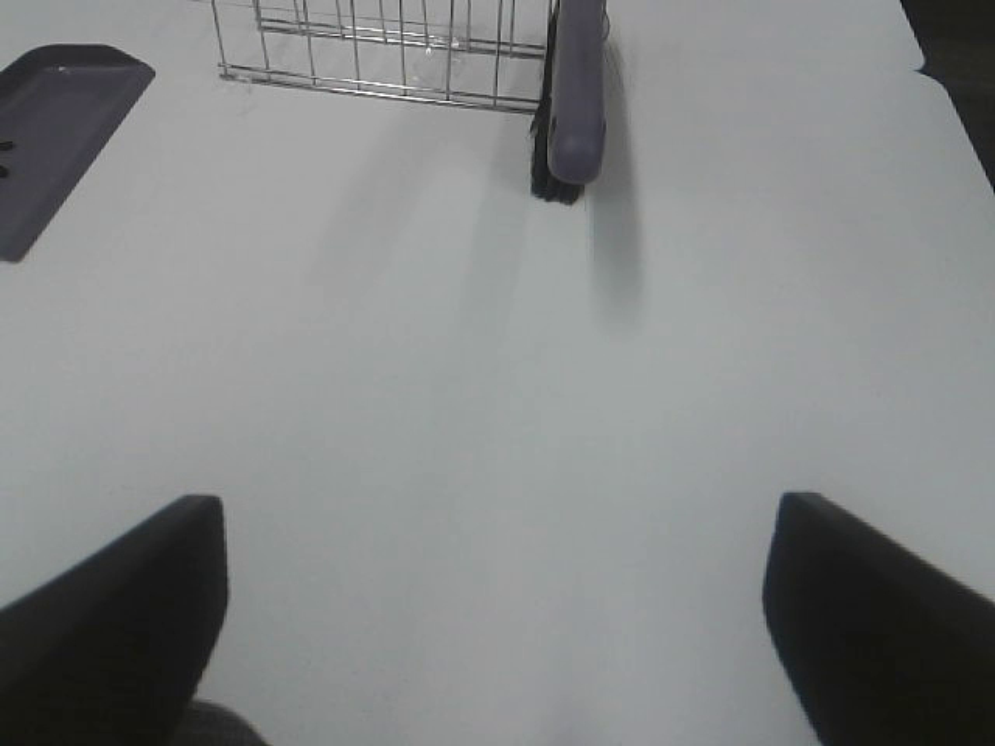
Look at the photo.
What's the planar correction from the current tool axis to the brush seen at (569, 95)?
right: 0.043 m, up: 0.050 m
Teleop check — nudging the hand 0.77 m forward, would it still be short of the brush seen at (569, 95)?
no
